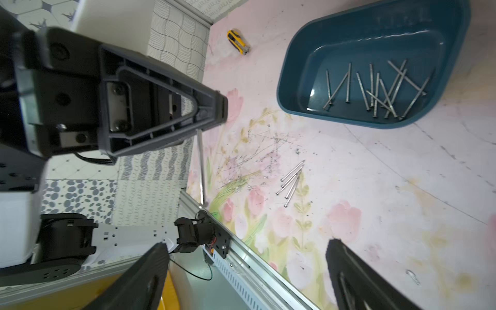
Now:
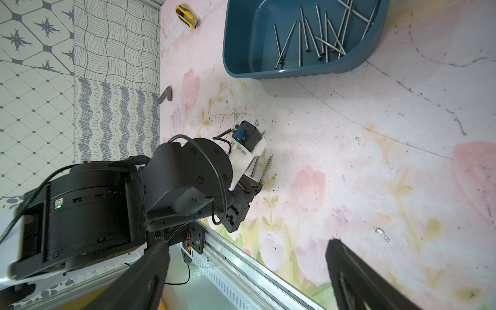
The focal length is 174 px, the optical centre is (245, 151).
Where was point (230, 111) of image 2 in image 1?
[271, 135]
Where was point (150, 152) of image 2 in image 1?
[182, 154]
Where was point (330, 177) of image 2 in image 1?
[366, 216]
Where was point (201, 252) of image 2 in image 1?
[224, 256]
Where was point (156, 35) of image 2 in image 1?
[203, 50]
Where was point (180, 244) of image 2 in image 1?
[203, 245]
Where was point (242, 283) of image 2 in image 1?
[265, 293]
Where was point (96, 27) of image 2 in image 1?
[155, 40]
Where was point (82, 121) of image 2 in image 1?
hidden
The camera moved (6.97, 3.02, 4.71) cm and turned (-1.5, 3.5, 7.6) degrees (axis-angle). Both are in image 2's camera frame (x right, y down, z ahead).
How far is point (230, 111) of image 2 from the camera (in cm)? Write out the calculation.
Match in image 1: (271, 135)
Lens distortion: small
Corrected for the turn = (271, 135) rotated by (1.5, -3.5, -7.6) degrees = (258, 128)
Shift in x = 258 - 230 = 28 px
Pixels from centre = 258 - 245 = 13 px
Depth = (focal length · move right - pixels from centre · move ahead) / shift = (174 · 6.97 - 13 · 4.71) / 28 = (1212.78 - 61.23) / 28 = 1151.55 / 28 = 41.1 cm
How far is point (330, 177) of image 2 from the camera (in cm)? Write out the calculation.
Match in image 1: (366, 216)
Lens distortion: small
Corrected for the turn = (366, 216) rotated by (1.5, -3.5, -7.6) degrees = (357, 193)
Shift in x = 357 - 330 = 27 px
Pixels from centre = 357 - 245 = 112 px
Depth = (focal length · move right - pixels from centre · move ahead) / shift = (174 · 6.97 - 112 · 4.71) / 27 = (1212.78 - 527.52) / 27 = 685.26 / 27 = 25.4 cm
